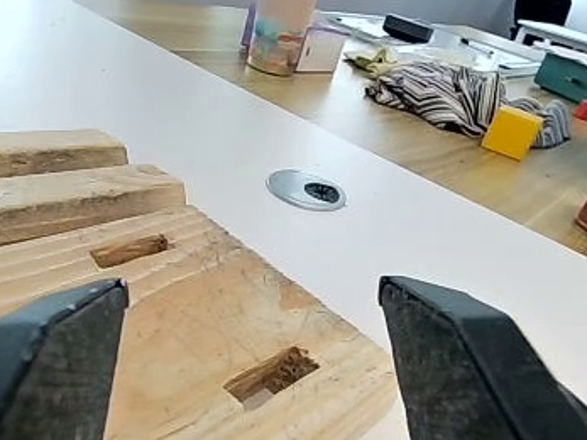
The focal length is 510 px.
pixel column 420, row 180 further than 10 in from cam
yep
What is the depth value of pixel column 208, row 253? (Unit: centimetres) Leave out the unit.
22.9
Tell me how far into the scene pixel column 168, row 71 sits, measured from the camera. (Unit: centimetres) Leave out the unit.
56.9
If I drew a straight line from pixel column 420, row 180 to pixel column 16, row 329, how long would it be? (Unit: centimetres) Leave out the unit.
41.8
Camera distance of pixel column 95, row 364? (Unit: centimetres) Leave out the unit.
8.3
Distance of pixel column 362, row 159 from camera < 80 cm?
yep
